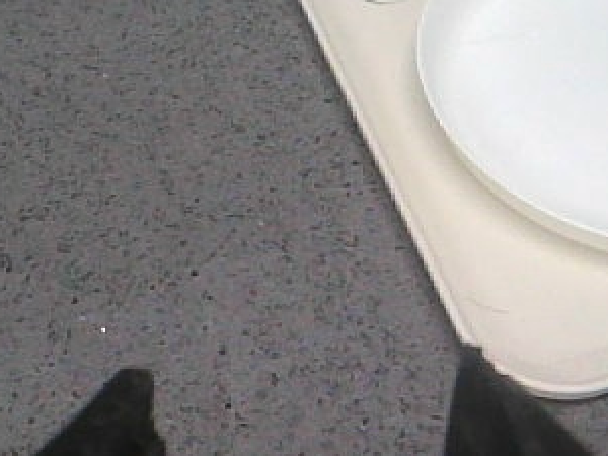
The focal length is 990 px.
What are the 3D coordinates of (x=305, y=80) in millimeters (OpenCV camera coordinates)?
(0, -60, 399)

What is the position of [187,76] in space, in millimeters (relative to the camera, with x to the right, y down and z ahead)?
(-47, -62, 403)

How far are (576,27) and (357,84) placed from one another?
95mm

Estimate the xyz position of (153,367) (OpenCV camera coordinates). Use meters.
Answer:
(-0.049, 0.045, 0.322)

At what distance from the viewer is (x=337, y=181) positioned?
36.6cm

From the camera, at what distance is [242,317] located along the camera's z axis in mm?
332

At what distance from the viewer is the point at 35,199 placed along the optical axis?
0.367 m

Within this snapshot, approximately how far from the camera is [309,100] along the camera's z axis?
1.285 ft

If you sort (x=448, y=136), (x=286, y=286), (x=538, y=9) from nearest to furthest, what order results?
(x=286, y=286), (x=448, y=136), (x=538, y=9)

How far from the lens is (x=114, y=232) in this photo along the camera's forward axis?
35.6 centimetres

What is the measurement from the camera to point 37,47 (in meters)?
0.417

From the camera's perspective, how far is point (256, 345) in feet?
1.066

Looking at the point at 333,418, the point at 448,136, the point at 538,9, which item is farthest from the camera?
the point at 538,9

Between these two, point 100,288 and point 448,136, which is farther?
point 448,136

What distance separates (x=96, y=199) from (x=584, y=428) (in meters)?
0.187

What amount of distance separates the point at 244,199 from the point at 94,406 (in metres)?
0.260

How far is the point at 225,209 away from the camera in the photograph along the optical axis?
1.182 ft

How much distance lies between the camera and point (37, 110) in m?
0.395

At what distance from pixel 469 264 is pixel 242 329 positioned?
81 mm

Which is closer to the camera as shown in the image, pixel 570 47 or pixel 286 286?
pixel 286 286

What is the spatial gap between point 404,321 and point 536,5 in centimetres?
16.4

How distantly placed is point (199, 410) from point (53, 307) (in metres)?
0.065
